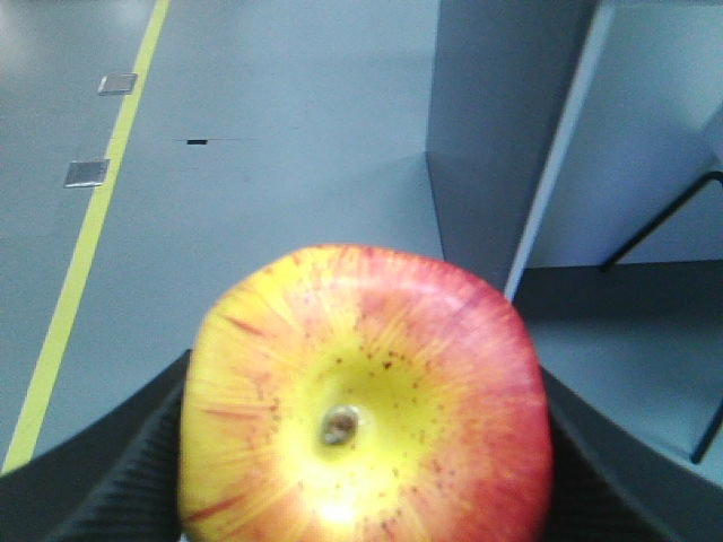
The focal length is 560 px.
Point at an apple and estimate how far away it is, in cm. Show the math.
Location: (365, 403)
Edges: (184, 393), (543, 393)
Apparent span = 543 − 184 = 359 px
Physical span ≈ 6.4 cm
Distance = focal length × physical span ÷ apparent span = 560 × 6.4 ÷ 359 = 10.0 cm
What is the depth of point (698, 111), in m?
1.07
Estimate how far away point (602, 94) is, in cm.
103.5
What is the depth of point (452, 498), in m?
0.09
